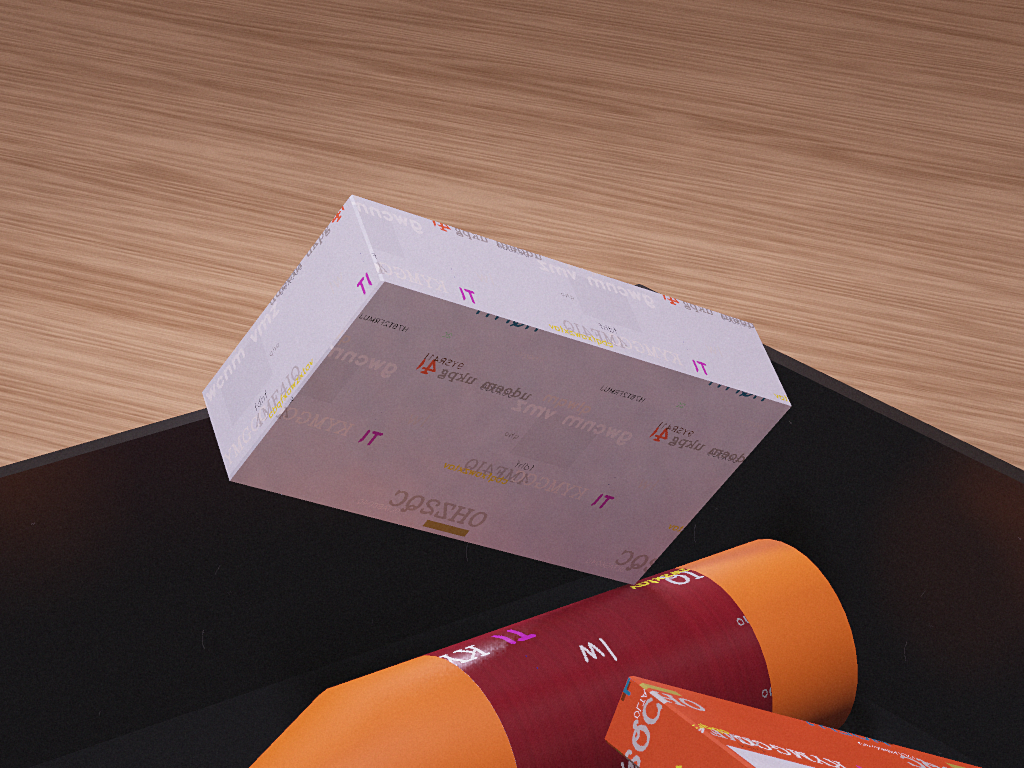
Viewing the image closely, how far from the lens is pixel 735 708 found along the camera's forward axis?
0.986 m

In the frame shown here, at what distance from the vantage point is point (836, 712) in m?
1.241

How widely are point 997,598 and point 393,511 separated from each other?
22.5 centimetres

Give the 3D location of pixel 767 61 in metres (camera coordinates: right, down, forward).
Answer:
(0.147, -0.185, 1.998)

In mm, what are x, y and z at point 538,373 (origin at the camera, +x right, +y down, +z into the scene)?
(9, -3, 1135)

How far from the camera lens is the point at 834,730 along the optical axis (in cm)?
100.9

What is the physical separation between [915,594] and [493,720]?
0.637 ft

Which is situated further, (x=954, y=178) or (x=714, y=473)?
(x=954, y=178)

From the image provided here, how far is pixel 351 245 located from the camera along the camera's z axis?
3.617ft

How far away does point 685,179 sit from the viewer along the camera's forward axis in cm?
182.1

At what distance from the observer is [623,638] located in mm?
1193

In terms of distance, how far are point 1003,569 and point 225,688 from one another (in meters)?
0.294

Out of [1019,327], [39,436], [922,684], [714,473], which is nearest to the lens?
[714,473]

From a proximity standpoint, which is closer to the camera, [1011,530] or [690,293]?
[1011,530]

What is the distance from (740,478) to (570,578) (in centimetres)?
9.4

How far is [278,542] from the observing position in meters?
1.291

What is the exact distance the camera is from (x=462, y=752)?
44.99 inches
